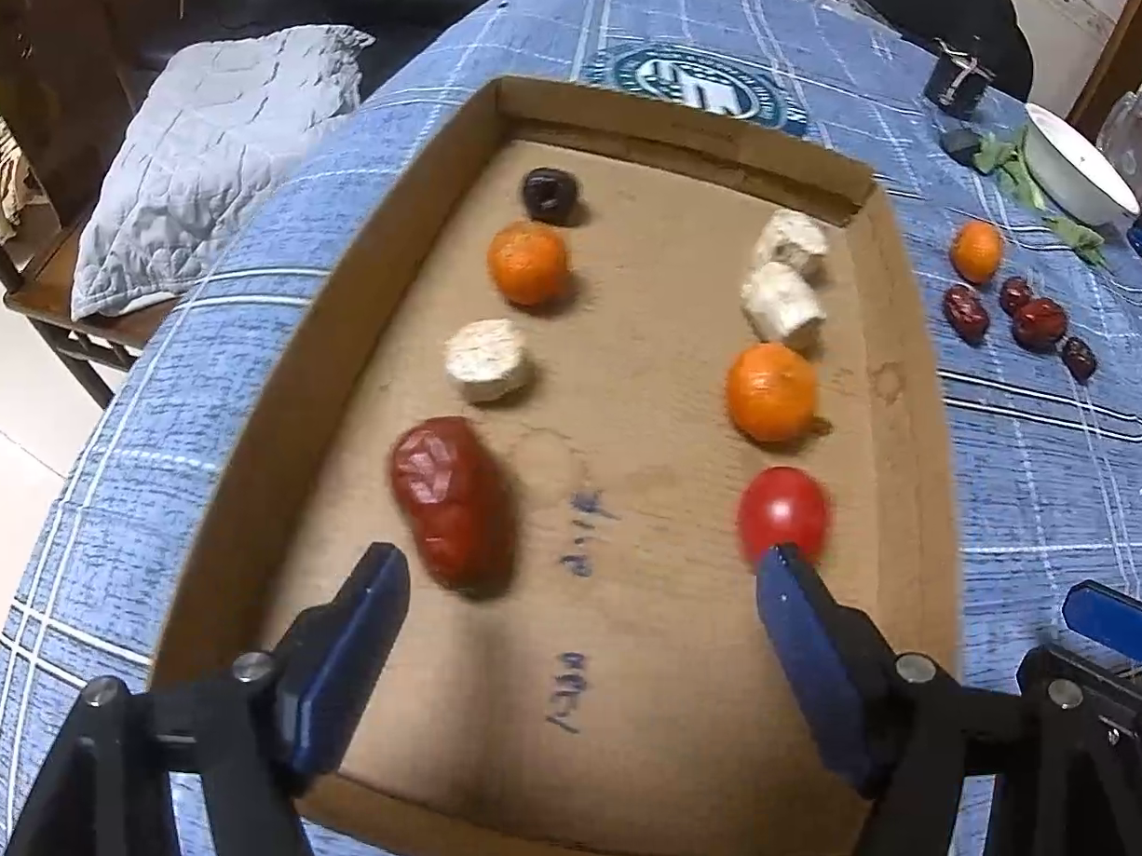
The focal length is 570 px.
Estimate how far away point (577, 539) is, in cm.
16.3
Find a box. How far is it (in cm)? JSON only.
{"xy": [917, 409], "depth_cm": 17.9}
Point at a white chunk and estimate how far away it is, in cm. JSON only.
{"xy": [488, 360], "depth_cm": 17.4}
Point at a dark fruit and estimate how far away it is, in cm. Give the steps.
Location: (550, 192)
Opposite edges: (520, 190), (579, 202)
Span in pixels = sqrt((579 - 520)^2 + (202 - 190)^2) = 60 px
Real span ≈ 2.5 cm
Distance from the camera = focal length * real span / span in pixels = 570 * 2.5 / 60 = 23.8 cm
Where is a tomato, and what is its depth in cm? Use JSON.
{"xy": [783, 516], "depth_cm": 14.8}
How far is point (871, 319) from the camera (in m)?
0.23
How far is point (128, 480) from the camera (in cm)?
14.6
